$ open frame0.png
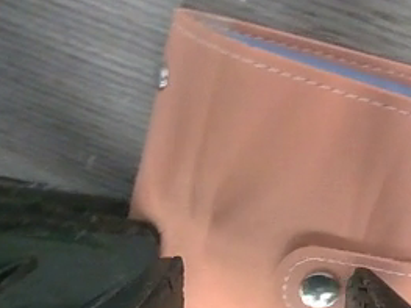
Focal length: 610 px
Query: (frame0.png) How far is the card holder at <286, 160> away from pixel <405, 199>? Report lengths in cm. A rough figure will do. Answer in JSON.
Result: {"value_cm": 3}
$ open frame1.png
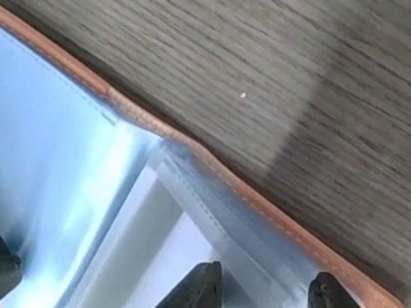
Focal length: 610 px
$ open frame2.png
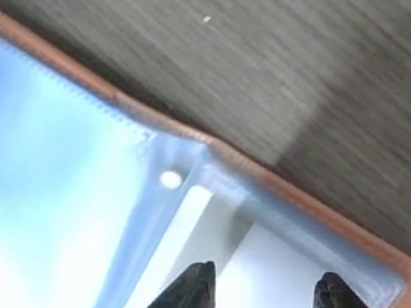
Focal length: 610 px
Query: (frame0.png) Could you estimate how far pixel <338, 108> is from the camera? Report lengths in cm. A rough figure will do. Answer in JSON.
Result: {"value_cm": 14}
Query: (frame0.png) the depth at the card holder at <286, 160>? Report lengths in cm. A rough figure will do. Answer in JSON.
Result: {"value_cm": 14}
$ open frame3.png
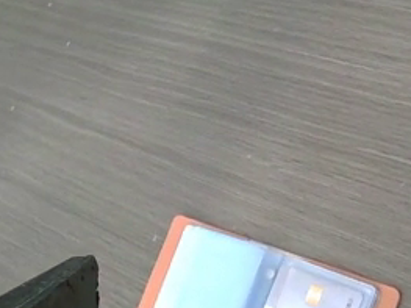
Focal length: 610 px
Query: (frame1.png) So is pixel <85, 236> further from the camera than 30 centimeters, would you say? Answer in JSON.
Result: {"value": false}
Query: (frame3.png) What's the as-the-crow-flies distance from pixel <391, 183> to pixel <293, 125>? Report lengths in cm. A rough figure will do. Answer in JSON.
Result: {"value_cm": 8}
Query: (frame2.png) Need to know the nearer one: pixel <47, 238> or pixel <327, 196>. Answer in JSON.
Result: {"value": "pixel <327, 196>"}
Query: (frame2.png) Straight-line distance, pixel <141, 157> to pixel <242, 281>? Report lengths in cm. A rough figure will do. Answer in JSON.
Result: {"value_cm": 4}
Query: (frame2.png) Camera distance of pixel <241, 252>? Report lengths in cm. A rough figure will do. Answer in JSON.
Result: {"value_cm": 16}
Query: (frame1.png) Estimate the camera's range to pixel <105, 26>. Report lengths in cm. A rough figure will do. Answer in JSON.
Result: {"value_cm": 17}
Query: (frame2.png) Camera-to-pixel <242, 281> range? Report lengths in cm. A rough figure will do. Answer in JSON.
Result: {"value_cm": 16}
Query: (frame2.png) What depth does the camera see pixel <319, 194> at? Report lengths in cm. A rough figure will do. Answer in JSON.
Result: {"value_cm": 16}
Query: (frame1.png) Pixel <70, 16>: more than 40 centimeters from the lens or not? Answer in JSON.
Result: {"value": false}
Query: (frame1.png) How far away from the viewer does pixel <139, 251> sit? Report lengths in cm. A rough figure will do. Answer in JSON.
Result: {"value_cm": 18}
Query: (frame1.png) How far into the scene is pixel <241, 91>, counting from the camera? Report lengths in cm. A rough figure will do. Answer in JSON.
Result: {"value_cm": 16}
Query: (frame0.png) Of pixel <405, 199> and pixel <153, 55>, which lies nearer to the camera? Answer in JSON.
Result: {"value": "pixel <405, 199>"}
